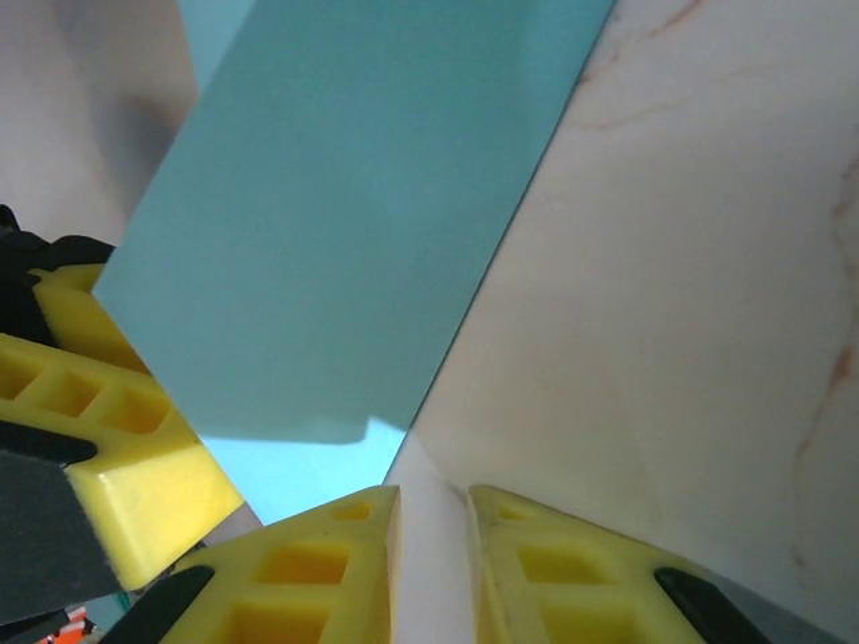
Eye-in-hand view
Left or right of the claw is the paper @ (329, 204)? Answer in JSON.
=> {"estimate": "left"}
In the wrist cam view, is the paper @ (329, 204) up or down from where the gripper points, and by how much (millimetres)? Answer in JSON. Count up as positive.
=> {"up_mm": 53}
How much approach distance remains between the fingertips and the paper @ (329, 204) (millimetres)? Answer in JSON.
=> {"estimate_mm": 9}
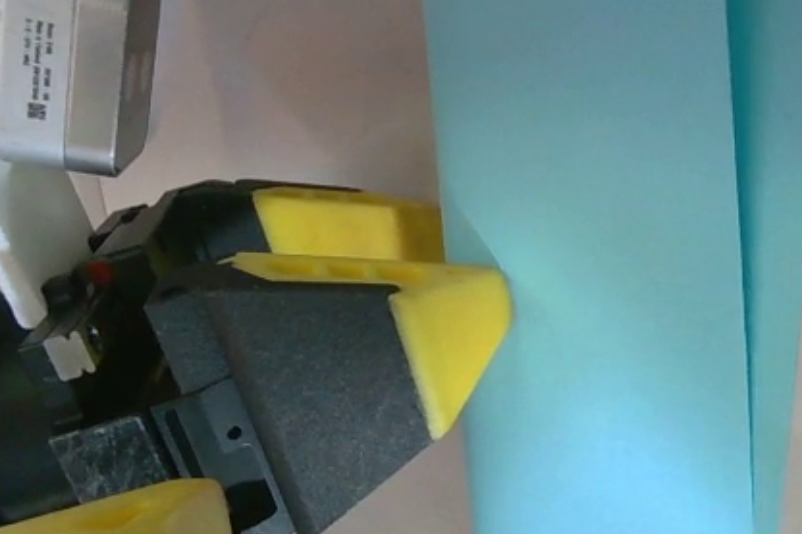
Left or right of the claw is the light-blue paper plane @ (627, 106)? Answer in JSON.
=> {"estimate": "right"}
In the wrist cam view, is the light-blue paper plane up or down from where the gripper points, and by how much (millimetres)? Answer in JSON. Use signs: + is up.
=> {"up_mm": 26}
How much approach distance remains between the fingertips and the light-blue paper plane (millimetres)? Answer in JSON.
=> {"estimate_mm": 90}
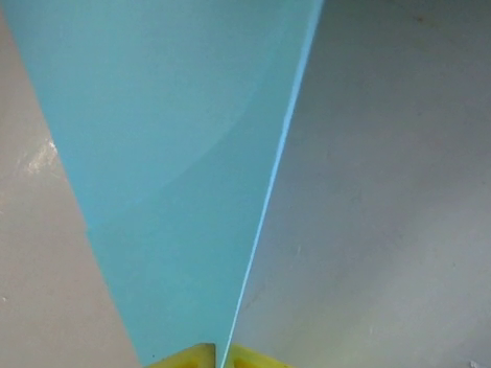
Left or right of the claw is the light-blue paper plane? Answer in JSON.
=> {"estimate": "left"}
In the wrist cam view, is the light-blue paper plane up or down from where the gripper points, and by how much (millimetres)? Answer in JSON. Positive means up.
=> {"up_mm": 59}
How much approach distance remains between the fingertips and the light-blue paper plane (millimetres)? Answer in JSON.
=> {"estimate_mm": 50}
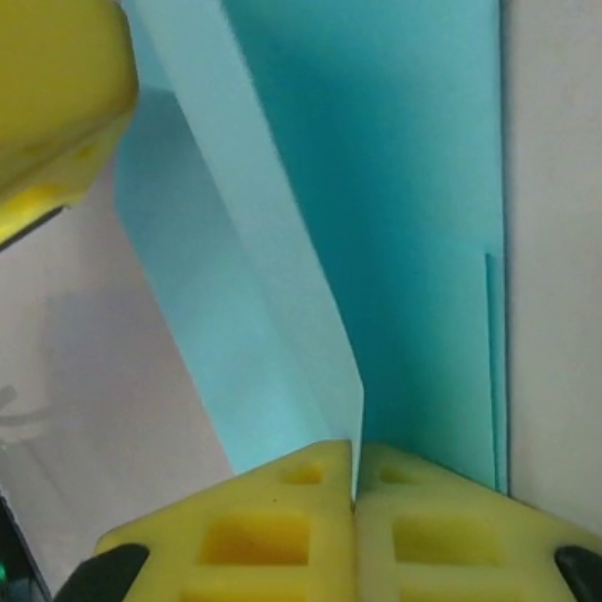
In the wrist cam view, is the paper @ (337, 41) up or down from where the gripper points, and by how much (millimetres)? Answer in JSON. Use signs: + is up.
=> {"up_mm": 56}
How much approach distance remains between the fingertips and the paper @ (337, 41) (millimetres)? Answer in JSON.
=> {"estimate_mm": 23}
